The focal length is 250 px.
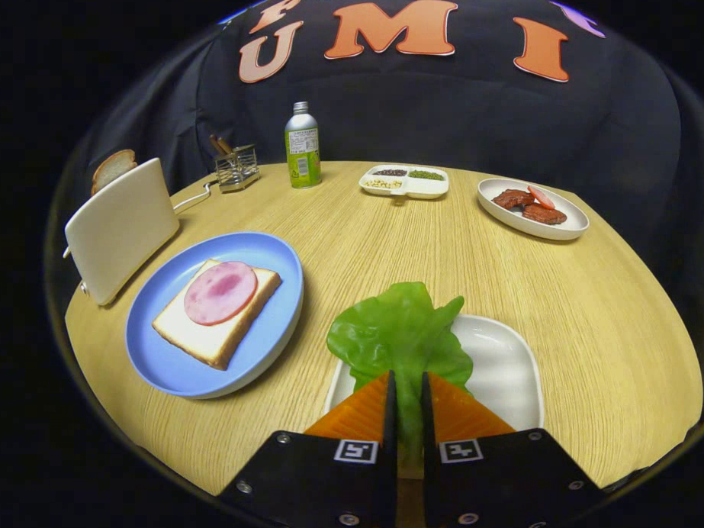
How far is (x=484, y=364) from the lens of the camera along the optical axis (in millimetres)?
146

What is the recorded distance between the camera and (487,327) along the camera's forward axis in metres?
0.17

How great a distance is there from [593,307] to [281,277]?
1.076ft

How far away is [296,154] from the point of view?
418mm

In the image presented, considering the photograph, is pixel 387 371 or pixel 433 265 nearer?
pixel 387 371

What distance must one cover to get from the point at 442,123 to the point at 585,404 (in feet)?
2.33

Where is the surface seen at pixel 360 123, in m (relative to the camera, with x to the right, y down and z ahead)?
(-0.003, -0.461, 0.613)

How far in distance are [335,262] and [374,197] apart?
7.67 inches

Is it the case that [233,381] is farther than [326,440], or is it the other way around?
[233,381]

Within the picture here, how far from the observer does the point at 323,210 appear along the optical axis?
1.240ft

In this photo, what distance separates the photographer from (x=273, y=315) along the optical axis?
20.1cm

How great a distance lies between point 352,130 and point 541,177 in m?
0.56

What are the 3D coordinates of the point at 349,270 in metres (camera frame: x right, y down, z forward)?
(-0.003, 0.008, 0.257)

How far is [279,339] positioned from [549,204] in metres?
0.44

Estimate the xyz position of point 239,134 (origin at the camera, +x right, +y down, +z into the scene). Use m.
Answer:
(-0.498, -0.595, 0.817)

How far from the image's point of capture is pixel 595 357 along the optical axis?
12.4 cm

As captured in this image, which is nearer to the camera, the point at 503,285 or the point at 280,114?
the point at 503,285

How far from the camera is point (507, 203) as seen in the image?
0.33 metres

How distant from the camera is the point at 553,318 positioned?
170 millimetres

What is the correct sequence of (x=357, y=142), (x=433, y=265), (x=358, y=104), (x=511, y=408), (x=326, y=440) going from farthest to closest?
(x=357, y=142), (x=358, y=104), (x=433, y=265), (x=511, y=408), (x=326, y=440)

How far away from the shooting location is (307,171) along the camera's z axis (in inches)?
17.61

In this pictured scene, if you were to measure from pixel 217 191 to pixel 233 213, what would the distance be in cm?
21.1

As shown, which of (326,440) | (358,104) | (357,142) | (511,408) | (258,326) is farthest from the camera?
(357,142)
